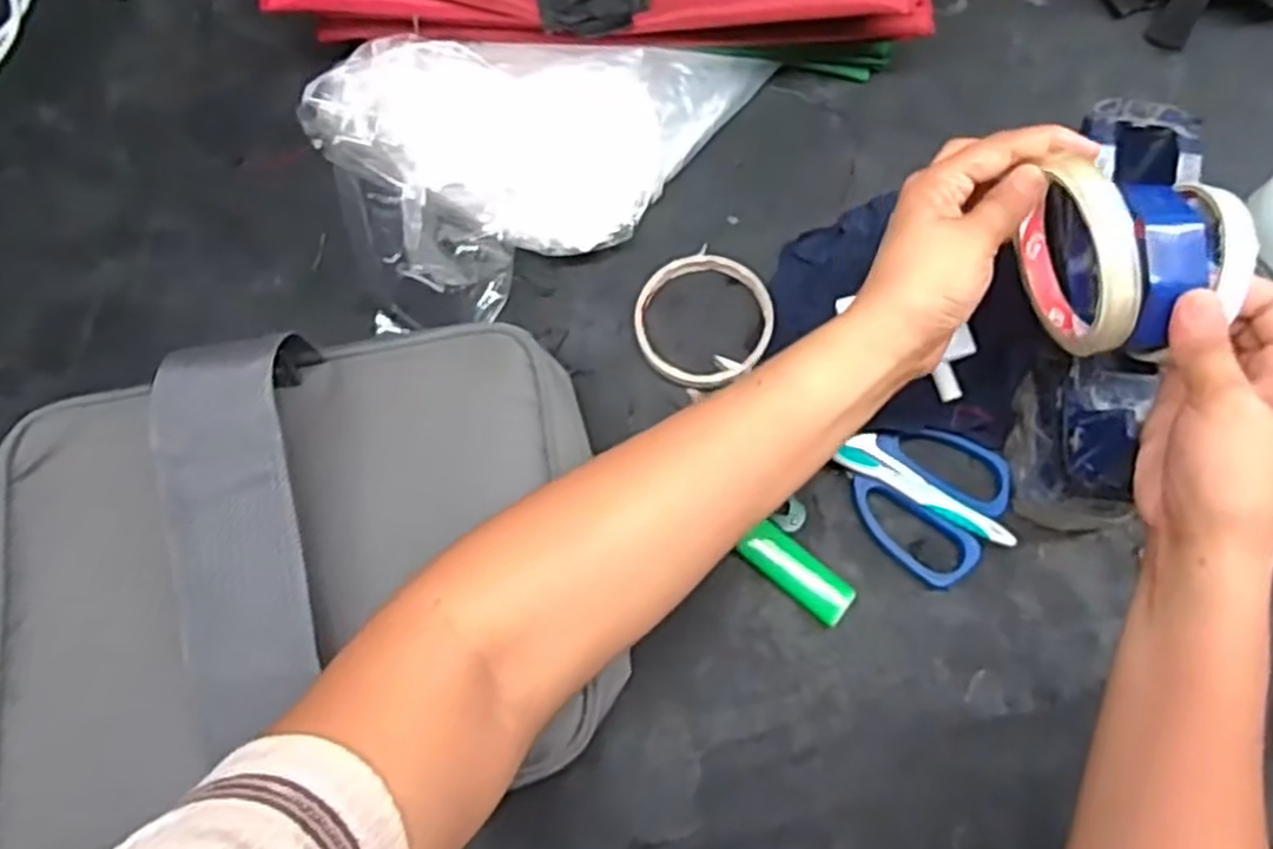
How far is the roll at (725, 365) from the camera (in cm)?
50.8
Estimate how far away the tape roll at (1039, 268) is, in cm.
37.7
